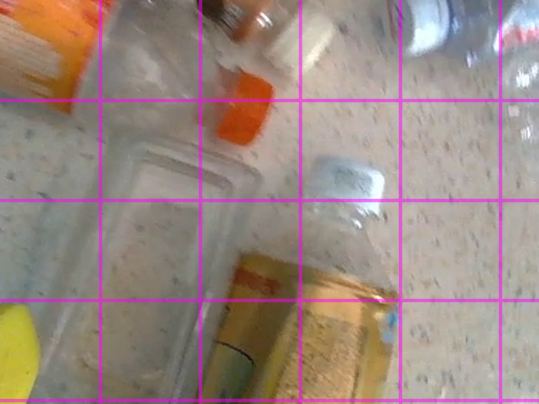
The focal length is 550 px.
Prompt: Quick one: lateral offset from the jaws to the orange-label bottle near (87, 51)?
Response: left by 77 mm

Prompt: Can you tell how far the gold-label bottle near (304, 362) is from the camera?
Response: ~175 mm

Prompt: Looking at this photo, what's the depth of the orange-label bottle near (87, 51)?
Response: ~192 mm

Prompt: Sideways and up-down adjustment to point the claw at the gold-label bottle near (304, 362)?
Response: right by 0 mm and down by 72 mm

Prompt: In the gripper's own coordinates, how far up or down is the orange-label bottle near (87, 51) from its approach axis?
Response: up by 11 mm

